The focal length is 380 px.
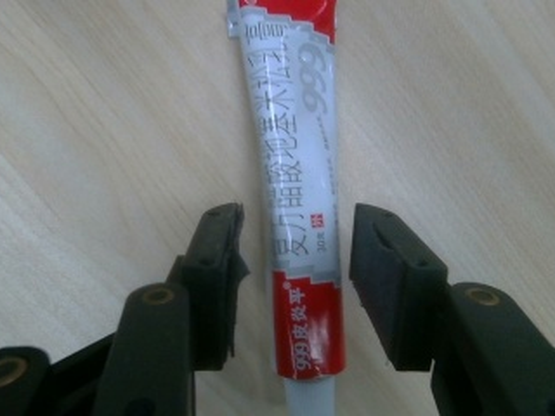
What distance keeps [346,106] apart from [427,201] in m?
0.04

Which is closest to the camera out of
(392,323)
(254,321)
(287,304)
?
(392,323)

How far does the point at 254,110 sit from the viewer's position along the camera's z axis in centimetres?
10.7

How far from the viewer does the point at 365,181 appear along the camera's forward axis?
0.12 metres

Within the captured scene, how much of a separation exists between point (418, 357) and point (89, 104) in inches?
4.42

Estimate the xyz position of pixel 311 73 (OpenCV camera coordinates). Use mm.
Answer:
(10, -38, 108)

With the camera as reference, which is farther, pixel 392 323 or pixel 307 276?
pixel 307 276

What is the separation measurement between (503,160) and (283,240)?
0.266 feet

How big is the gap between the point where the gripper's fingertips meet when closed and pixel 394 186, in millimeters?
38

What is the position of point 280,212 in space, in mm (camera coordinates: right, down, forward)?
(1, 1, 101)

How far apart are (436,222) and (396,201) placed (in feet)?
0.05

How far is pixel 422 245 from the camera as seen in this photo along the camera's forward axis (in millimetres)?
77

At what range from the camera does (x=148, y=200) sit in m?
0.12

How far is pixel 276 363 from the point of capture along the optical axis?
103 millimetres

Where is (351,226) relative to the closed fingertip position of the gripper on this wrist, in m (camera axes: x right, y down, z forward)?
(0.020, -0.001, 0.011)

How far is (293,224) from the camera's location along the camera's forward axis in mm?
101

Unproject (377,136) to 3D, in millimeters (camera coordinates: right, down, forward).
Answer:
(32, -23, 122)

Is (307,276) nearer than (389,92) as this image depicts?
Yes

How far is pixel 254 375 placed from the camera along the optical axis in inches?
4.76

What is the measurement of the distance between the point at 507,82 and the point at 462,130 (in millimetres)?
22

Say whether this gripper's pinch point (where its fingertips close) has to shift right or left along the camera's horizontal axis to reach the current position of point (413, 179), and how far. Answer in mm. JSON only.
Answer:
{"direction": "right", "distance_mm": 40}

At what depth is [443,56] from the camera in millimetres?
124

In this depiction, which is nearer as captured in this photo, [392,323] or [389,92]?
[392,323]

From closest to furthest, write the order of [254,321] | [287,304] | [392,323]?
1. [392,323]
2. [287,304]
3. [254,321]

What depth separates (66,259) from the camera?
0.12 m

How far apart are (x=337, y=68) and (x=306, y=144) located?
0.111ft

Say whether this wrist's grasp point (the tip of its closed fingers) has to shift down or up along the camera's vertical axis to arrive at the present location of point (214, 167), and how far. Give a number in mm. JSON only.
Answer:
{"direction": "up", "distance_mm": 19}
